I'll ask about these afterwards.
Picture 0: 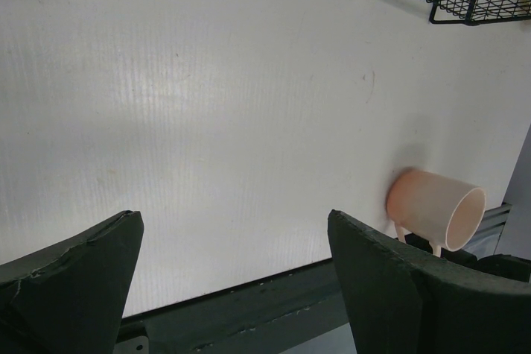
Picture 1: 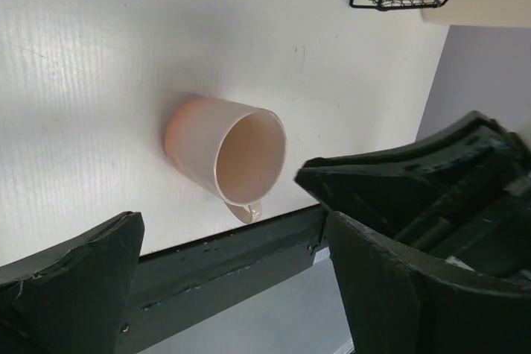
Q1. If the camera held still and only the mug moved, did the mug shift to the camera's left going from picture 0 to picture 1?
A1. yes

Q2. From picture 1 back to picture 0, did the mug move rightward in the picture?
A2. yes

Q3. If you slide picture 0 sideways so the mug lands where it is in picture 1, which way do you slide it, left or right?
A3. left

